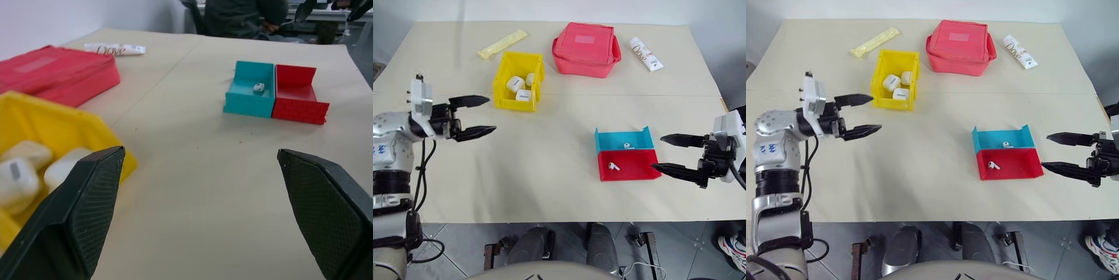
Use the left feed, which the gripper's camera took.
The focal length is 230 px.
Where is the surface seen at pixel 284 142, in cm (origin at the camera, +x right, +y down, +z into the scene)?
(15.0, 0.1, 35.0)

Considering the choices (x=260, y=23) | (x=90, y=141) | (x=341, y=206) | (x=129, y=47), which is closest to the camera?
(x=341, y=206)

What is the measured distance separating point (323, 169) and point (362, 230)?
20mm

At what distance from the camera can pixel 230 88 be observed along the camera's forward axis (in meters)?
0.481

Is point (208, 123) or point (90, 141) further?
point (208, 123)

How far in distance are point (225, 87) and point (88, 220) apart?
0.472m

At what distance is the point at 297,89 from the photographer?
17.63 inches

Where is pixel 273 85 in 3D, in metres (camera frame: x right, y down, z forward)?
(0.162, -0.104, 0.425)

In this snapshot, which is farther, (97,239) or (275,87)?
(275,87)

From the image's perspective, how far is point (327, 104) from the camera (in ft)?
1.139

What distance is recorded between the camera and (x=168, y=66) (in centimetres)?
61.1

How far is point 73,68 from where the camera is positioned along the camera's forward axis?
0.440m

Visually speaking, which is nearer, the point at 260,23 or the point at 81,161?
the point at 81,161

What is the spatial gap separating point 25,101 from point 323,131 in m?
0.430

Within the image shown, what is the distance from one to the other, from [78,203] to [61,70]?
452 mm

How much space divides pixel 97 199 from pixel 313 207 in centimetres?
6.9

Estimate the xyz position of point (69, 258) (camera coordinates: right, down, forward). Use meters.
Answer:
(-0.030, 0.030, 0.060)

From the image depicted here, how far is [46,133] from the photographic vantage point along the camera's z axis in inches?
11.91

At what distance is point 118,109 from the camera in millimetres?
448

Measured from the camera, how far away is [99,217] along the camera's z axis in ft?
0.238

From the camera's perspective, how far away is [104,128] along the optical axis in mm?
251

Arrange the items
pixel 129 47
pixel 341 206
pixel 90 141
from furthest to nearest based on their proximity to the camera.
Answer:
1. pixel 129 47
2. pixel 90 141
3. pixel 341 206

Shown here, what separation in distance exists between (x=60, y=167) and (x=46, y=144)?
86 mm
